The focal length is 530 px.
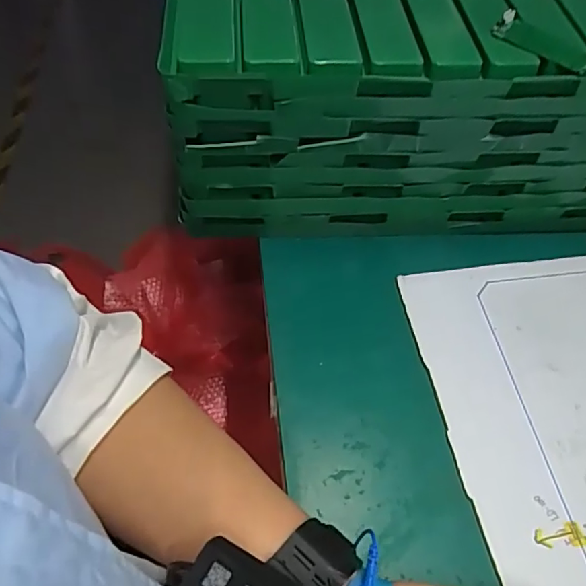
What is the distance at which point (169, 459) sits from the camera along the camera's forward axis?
29.8 centimetres

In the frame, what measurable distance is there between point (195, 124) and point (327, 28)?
0.148 meters

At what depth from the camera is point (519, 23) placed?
0.375m

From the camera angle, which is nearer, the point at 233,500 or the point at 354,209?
the point at 233,500

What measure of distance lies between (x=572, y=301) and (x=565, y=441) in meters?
0.127

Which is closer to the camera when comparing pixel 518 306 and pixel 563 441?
pixel 563 441

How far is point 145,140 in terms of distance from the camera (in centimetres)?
172.7

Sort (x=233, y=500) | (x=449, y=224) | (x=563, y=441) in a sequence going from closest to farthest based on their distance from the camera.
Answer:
(x=233, y=500) → (x=563, y=441) → (x=449, y=224)

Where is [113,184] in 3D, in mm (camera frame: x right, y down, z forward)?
(-593, -362, 1845)

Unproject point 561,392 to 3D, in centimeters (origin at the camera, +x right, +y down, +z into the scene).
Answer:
(19.6, 7.2, 37.1)

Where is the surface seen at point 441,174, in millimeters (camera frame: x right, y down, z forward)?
(117, -92, 409)

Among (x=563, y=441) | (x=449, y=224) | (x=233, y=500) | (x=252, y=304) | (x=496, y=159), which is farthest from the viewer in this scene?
(x=252, y=304)

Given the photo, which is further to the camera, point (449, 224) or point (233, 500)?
point (449, 224)

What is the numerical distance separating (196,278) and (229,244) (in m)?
0.125

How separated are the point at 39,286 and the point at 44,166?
1.817 meters

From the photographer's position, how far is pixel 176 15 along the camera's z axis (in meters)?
0.436

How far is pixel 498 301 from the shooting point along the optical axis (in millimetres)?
422

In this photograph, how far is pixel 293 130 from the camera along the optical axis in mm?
369

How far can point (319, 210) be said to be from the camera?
436 mm

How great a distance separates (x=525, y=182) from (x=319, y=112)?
0.603 ft

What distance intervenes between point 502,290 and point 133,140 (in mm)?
1567

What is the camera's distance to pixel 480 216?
45.0 cm

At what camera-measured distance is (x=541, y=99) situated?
0.356m
